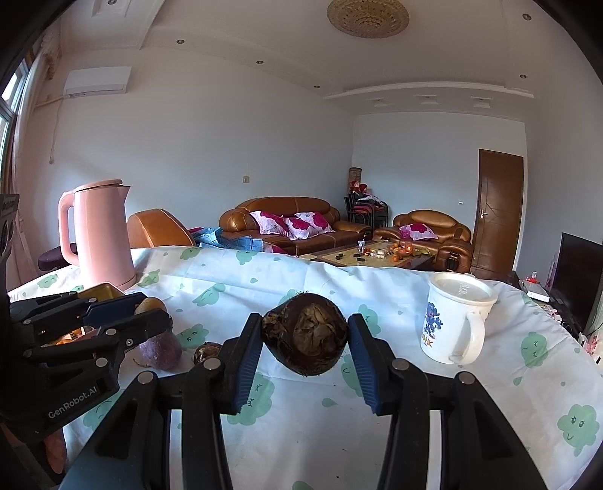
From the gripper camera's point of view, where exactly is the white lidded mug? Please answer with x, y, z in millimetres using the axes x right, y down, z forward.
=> (170, 68, 211)
